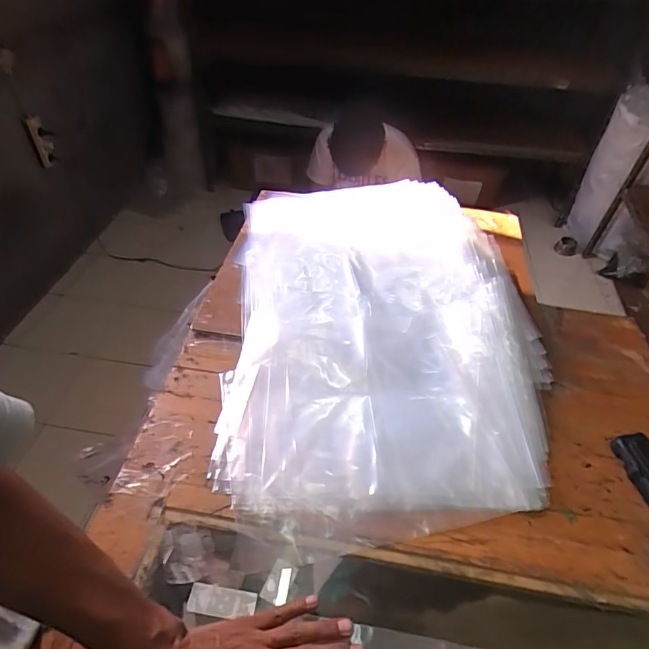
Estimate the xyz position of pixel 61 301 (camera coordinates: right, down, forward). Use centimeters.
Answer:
(-108.2, -9.5, 183.8)

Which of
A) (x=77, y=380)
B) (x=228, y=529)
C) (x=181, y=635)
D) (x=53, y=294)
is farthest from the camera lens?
(x=53, y=294)

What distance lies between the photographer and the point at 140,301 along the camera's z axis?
6.281 ft

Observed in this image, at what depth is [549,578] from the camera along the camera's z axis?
49.4cm

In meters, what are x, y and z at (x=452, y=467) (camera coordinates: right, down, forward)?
(0.164, 0.183, 0.571)

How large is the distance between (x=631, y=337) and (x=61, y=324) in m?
1.999

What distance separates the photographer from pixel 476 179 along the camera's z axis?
7.594 feet

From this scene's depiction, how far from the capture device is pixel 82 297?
1899 mm

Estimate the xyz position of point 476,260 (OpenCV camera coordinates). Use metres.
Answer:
(0.258, -0.109, 0.758)

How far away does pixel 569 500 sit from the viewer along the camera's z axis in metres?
0.553

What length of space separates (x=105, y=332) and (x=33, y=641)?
1.670 meters

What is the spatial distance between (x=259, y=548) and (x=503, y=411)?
1.183ft

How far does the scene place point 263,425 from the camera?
1.991ft

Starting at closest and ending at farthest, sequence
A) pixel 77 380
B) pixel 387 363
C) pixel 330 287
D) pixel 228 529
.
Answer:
pixel 228 529 → pixel 387 363 → pixel 330 287 → pixel 77 380

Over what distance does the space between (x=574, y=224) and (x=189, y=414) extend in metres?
2.147

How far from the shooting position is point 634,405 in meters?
0.636

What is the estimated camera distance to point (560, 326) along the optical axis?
30.27 inches

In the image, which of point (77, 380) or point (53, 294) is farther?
point (53, 294)

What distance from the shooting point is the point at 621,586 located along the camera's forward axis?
1.610 ft

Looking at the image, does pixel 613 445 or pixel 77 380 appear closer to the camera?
pixel 613 445

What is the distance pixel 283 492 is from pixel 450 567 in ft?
0.682

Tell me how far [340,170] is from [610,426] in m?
1.478
